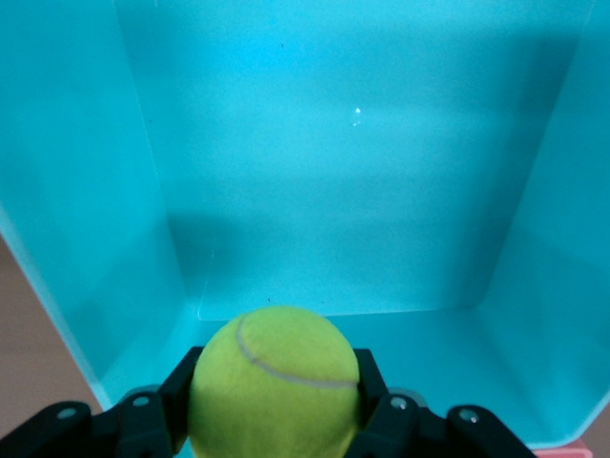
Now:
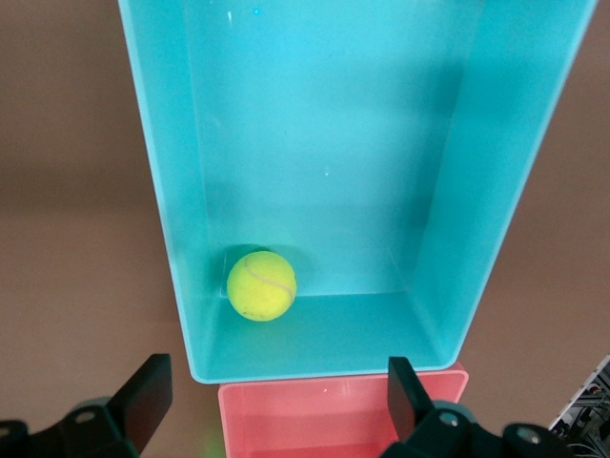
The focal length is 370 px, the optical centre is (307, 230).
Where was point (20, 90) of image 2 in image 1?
out of view
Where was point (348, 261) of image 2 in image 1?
[390, 266]
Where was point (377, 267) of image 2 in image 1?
[435, 273]
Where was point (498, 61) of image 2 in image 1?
out of view
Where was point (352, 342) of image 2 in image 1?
hidden
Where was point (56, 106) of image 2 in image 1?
out of view
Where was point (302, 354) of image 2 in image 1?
hidden
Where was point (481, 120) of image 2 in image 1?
out of view
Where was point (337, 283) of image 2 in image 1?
[373, 297]
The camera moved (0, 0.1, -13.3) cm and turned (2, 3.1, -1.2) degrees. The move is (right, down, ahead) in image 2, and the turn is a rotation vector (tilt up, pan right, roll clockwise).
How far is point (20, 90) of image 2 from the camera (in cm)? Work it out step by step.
Same point in image 1: out of view, so can't triangulate
Estimated depth ≈ 27.2 cm
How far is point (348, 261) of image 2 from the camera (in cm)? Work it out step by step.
Same point in image 1: (390, 266)
Lens distortion: small
Without the rotation = (390, 266) rotated by (-2, -3.1, 1.2) degrees = (369, 280)
Parallax in x = 369 - 348 = 21 px
Pixels from centre = 369 - 307 = 62 px
Depth = (focal length × move right - pixels from centre × move ahead) / parallax = (370 × 0 - 62 × (-13.3)) / 21 = (0 - (-824.6)) / 21 = 824.6 / 21 = 39.3 cm
